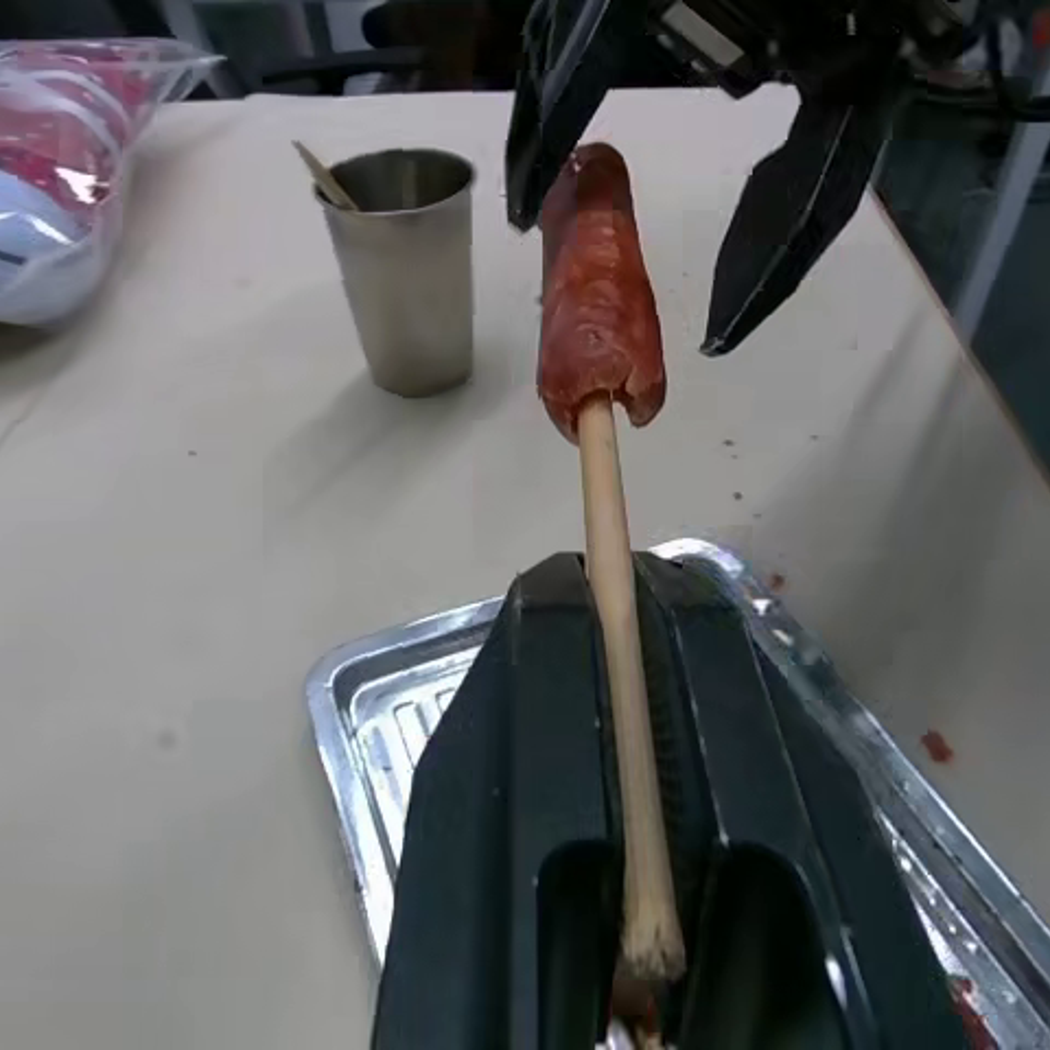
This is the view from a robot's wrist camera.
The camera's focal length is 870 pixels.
(1) What depth does the camera see the wooden skewer located at 613,637 at?
a. 4.7 cm
b. 13.4 cm
c. 2.8 cm
d. 7.9 cm
Solution: d
(2) gripper aperture needed for the cup located at 399,270?
a. 5.1 cm
b. 17.4 cm
c. 9.4 cm
Solution: a
(3) How long is the cup located at 399,270 in actual size?
a. 26.8 cm
b. 44.5 cm
c. 16.2 cm
d. 9.7 cm
Solution: d
(4) Depth estimate for the cup located at 399,270, please.
a. 33.0 cm
b. 15.5 cm
Solution: a
